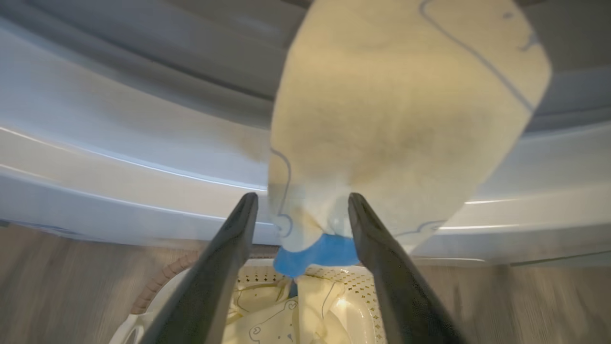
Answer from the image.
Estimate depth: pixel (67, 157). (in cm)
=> 10.8 centimeters
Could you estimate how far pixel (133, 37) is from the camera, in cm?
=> 6.4 centimeters
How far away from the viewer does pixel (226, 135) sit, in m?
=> 0.104 meters
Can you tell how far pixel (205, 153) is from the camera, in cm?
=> 11.7 centimeters
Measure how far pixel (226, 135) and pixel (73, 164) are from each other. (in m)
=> 0.079 meters
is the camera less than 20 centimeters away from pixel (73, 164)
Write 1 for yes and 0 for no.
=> 1
